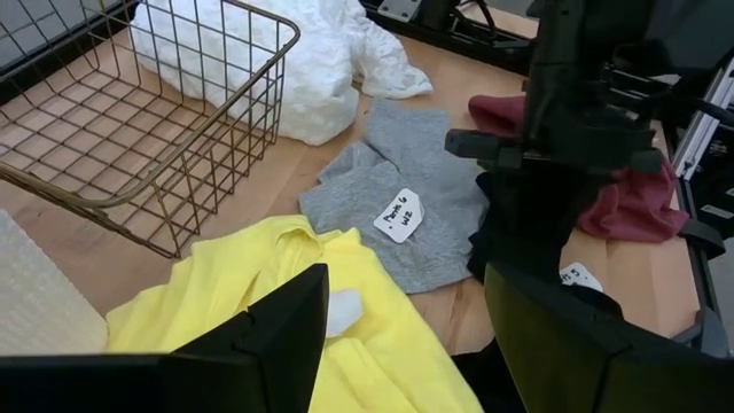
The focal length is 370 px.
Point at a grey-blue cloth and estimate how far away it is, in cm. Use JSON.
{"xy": [400, 212], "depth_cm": 35.1}
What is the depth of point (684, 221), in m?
0.394
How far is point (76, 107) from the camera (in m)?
0.387
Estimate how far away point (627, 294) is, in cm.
35.2
